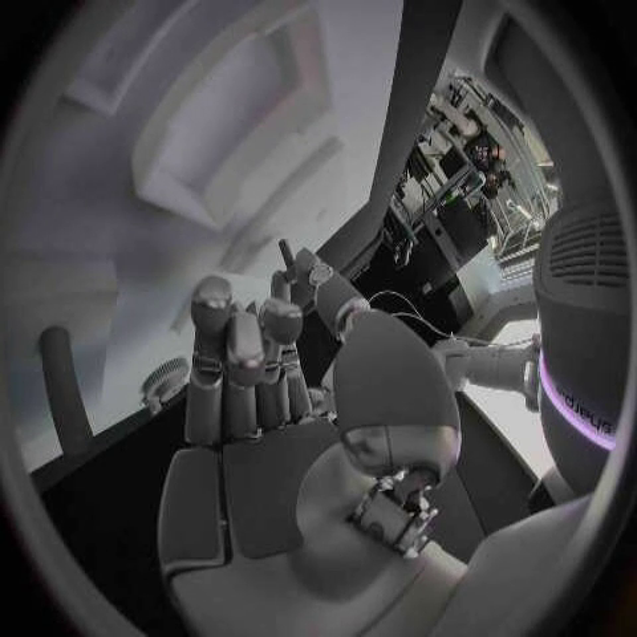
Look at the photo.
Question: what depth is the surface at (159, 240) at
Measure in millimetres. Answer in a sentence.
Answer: It's 65 mm away.

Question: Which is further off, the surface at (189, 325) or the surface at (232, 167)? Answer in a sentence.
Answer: The surface at (189, 325) is the more distant one.

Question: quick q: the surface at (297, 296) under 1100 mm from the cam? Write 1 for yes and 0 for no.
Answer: 1

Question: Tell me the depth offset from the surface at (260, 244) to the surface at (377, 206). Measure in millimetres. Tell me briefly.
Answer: Roughly 167 mm farther from the camera.

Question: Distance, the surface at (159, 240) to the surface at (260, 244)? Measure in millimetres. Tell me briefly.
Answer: About 82 mm.

